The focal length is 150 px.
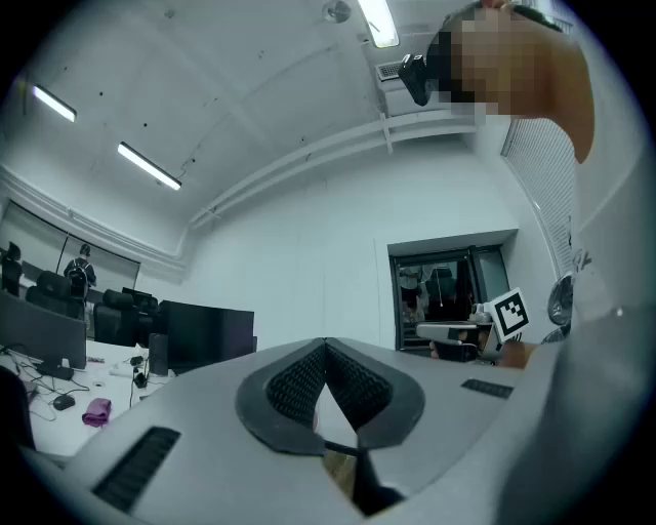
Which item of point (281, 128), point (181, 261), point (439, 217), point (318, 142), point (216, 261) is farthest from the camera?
point (181, 261)

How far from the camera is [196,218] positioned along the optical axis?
2.527 meters

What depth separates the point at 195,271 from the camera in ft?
8.955

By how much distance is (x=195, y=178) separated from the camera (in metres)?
2.192

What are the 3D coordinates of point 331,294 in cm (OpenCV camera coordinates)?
(4.3, 27.8, 132.7)

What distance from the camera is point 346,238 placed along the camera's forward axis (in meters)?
1.440

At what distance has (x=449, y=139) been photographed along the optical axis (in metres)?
1.321

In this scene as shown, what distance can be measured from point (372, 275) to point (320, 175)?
4.982 ft

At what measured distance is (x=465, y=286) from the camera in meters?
1.118

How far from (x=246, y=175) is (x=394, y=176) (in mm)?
2401

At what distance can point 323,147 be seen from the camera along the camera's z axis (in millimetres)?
1387

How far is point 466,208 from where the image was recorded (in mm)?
1056

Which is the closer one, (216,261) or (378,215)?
(378,215)

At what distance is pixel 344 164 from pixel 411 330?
6.668 ft

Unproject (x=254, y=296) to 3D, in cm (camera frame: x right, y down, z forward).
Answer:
(-86.0, 40.7, 173.3)

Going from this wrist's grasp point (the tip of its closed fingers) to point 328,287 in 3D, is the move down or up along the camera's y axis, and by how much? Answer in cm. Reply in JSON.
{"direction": "down", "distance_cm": 16.7}

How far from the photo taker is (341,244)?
1443mm

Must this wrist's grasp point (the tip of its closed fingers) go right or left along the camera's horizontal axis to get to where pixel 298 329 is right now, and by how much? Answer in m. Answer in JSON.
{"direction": "left", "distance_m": 0.266}

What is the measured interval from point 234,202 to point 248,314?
77.24 inches

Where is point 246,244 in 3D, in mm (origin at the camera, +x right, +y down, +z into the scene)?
(-1180, -271, 2126)

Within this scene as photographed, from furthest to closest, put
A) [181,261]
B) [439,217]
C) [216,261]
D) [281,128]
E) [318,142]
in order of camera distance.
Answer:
1. [181,261]
2. [216,261]
3. [281,128]
4. [318,142]
5. [439,217]

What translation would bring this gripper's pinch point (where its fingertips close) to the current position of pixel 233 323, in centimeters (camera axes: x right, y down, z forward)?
(-65.7, 36.9, 83.2)

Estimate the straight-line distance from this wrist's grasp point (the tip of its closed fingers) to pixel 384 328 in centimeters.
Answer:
108.8

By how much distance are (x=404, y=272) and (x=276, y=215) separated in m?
1.734

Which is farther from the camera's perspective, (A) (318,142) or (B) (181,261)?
(B) (181,261)

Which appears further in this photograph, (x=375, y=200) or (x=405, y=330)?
(x=375, y=200)

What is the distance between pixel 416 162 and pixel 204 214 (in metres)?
3.716
